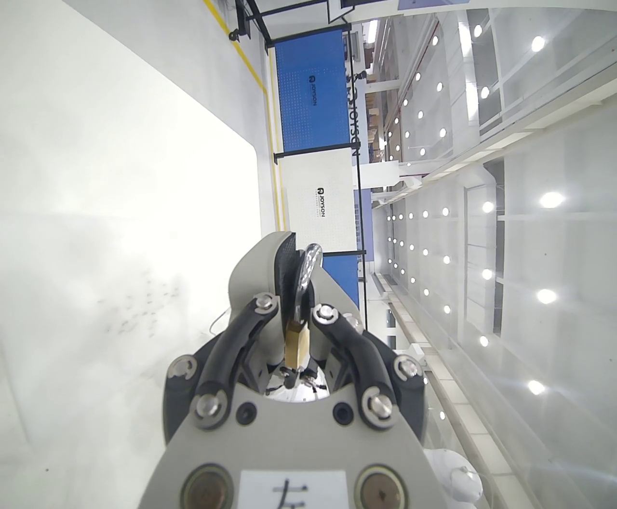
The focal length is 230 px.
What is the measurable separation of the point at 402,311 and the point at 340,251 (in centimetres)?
499.1

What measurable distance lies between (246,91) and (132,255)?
2.771 metres

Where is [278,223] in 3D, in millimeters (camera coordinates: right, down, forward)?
(-329, -468, 3386)

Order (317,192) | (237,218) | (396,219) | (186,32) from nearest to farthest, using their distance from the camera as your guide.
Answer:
(237,218) < (186,32) < (317,192) < (396,219)

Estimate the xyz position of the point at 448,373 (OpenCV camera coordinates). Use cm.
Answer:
(362.2, 291.0, 548.2)

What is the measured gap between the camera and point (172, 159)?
357mm

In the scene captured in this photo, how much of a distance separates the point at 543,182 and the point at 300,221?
388.0 cm

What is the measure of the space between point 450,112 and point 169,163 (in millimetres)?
6722

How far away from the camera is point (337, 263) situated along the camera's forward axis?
336.0cm

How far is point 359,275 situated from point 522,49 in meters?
4.655

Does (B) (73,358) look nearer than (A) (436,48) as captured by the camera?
Yes

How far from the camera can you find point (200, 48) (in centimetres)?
160.3

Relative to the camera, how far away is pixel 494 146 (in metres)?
3.931

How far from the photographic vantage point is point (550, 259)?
328.1 cm

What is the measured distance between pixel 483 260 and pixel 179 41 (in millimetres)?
5969

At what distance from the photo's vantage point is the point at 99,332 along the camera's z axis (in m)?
0.239

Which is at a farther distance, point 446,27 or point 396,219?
point 396,219

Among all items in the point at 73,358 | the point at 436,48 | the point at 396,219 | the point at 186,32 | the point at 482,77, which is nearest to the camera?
the point at 73,358

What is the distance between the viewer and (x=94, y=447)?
225 mm

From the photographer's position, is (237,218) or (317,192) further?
(317,192)

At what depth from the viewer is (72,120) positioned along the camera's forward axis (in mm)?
211

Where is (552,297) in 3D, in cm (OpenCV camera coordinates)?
(384.4, 64.7, 324.5)

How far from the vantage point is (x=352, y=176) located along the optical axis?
3.107 metres
